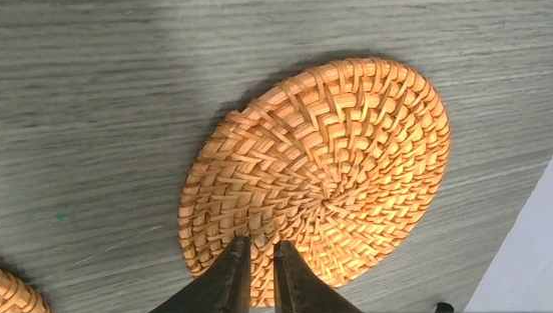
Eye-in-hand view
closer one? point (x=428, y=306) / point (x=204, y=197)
I'd say point (x=204, y=197).
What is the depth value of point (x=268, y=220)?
The depth is 14.7 cm.
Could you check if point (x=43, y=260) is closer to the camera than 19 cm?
yes
